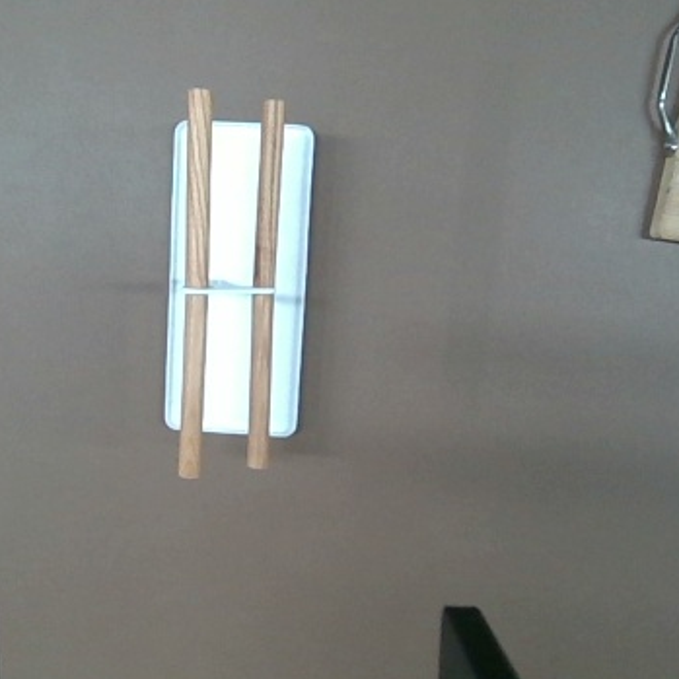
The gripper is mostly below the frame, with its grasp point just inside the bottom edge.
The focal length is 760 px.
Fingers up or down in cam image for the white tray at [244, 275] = Up.
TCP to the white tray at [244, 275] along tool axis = 39.2 cm.
